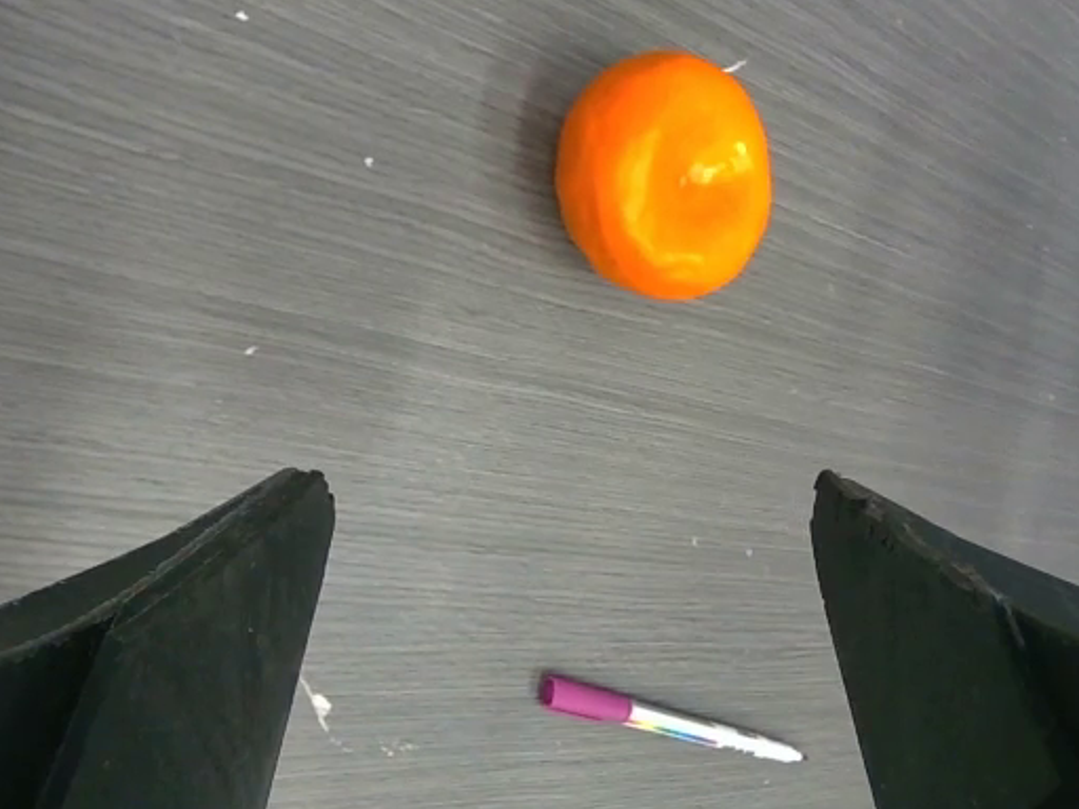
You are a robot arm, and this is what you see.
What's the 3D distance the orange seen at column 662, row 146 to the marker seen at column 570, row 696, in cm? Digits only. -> 21.5
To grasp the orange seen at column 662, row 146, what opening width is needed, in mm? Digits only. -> 75
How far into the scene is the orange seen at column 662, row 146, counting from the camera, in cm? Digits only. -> 26.6
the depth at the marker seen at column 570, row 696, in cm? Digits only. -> 33.2
